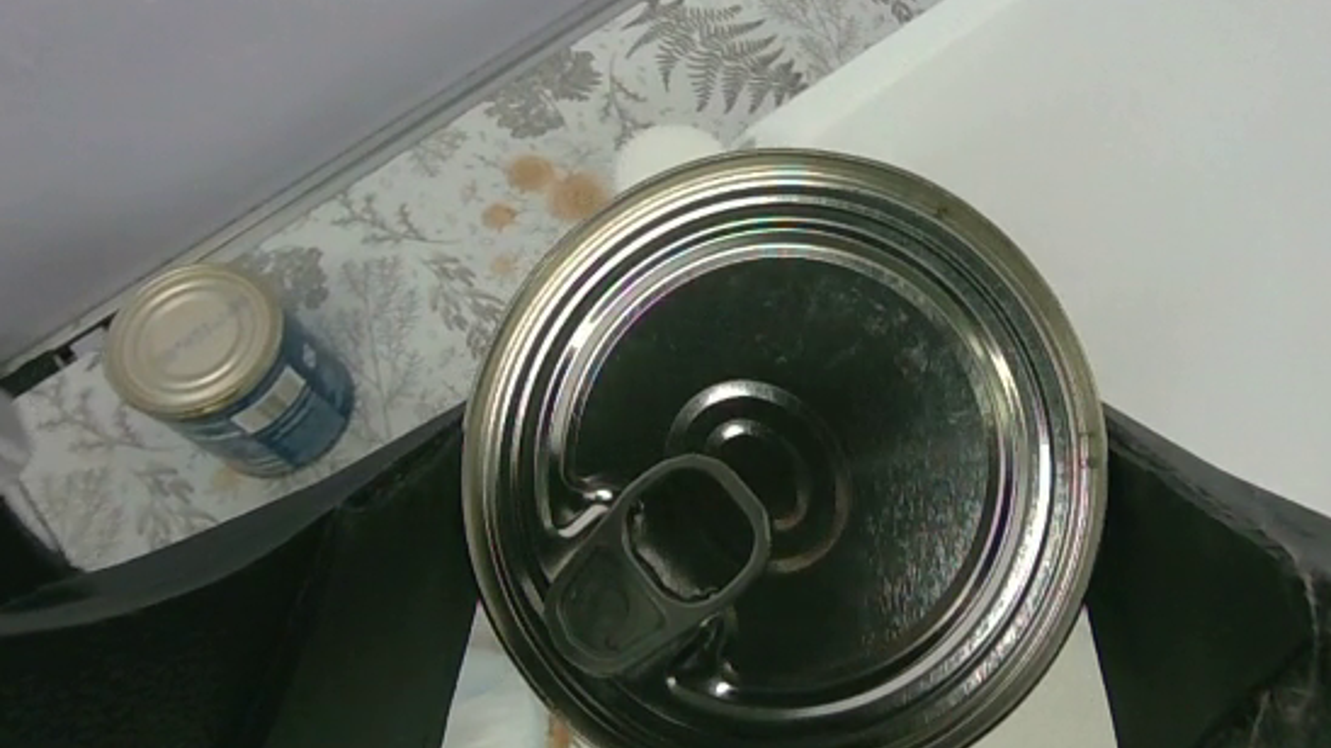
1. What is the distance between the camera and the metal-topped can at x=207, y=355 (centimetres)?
46.4 centimetres.
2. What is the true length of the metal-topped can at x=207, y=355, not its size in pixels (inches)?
5.2 inches.
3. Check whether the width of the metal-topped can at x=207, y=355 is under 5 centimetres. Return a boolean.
False
